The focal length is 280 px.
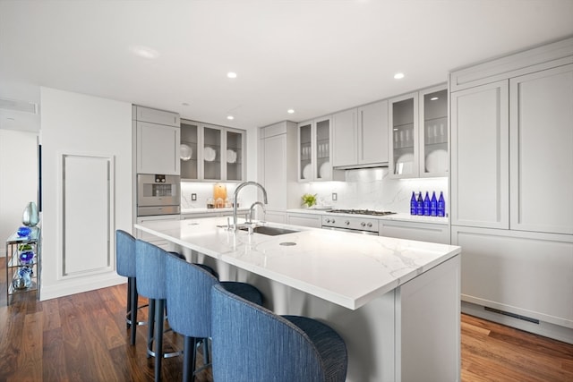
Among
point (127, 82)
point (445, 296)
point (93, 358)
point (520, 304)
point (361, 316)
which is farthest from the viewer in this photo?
point (127, 82)

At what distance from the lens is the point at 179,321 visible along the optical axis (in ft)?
4.42

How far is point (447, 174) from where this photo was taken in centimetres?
297

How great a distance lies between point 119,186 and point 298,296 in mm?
3118

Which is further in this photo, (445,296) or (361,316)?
(445,296)

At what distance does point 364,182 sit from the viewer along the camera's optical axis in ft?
13.6

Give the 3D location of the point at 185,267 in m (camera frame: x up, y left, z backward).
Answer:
(-0.36, 0.48, -1.32)

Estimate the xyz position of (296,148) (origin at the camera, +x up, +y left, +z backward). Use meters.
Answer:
(0.75, -0.18, -4.79)

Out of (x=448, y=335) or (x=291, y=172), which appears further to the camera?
(x=291, y=172)

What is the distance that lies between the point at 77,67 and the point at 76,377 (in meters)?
2.59

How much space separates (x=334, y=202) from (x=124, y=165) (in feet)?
10.2

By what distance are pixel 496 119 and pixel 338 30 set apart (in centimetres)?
164

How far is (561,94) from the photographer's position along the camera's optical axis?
2.16 m

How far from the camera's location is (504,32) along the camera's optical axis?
6.75 feet

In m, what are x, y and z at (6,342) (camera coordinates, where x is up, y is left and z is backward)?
(-1.21, 2.24, -2.21)

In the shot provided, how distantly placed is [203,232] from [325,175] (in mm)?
2610

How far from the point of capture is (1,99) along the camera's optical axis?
3.50 meters

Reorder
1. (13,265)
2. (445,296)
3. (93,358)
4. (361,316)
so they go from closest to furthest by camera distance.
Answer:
(361,316), (445,296), (93,358), (13,265)

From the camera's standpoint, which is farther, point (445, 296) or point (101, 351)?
point (101, 351)

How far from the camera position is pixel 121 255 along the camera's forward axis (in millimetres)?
2148

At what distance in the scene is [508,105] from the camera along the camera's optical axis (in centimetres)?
239

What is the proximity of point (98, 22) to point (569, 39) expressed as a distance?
11.5 feet

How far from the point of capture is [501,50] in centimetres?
232
